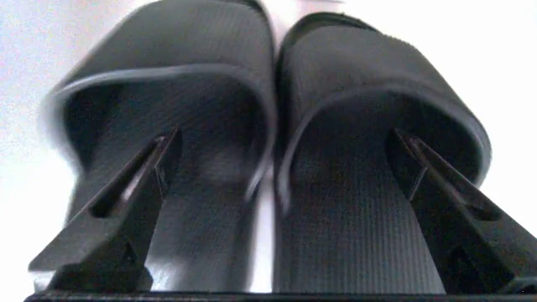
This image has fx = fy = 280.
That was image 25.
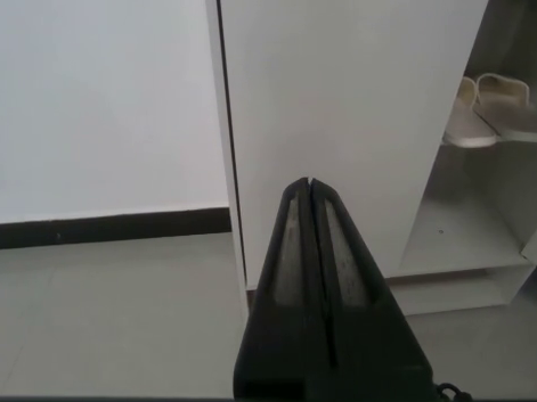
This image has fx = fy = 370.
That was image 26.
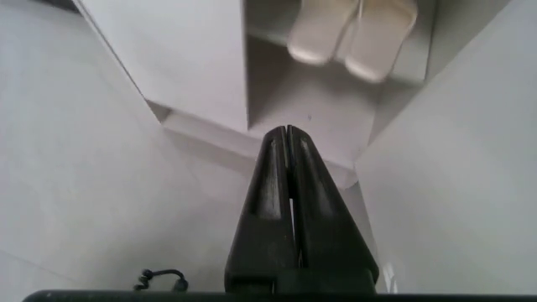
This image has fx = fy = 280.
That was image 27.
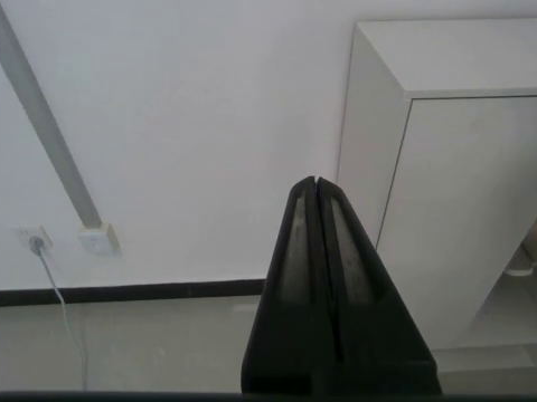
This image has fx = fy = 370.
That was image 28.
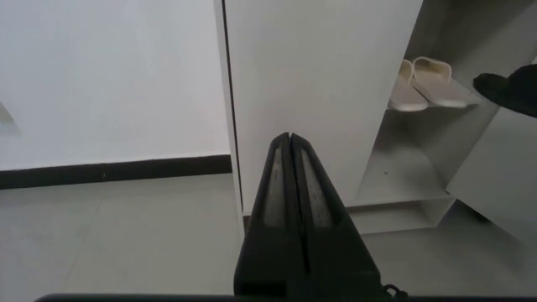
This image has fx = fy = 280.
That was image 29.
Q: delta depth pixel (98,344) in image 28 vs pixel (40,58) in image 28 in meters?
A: 0.337 meters
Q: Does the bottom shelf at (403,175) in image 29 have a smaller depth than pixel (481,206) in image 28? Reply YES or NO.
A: NO
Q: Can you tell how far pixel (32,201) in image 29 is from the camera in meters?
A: 0.721 meters
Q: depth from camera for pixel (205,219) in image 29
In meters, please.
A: 0.678 meters
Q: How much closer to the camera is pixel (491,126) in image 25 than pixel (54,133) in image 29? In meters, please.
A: 0.472 meters
